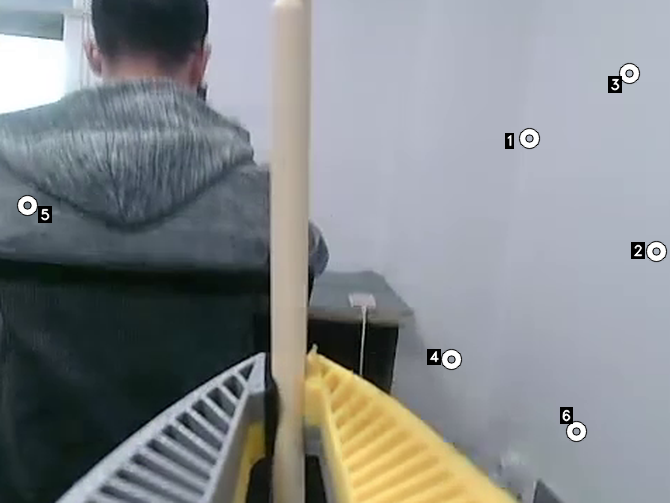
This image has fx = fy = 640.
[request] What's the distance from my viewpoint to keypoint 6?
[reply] Maybe 1.28 m.
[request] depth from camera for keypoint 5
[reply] Looks like 0.69 m.
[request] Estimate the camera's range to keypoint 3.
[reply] It's roughly 1.17 m from the lens.
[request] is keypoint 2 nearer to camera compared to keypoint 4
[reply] yes
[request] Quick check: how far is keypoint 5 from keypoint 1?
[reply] They're about 1.15 m apart.
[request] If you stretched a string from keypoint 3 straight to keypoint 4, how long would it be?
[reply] Close to 0.83 m.
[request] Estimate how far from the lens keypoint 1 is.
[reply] I'd say 1.50 m.
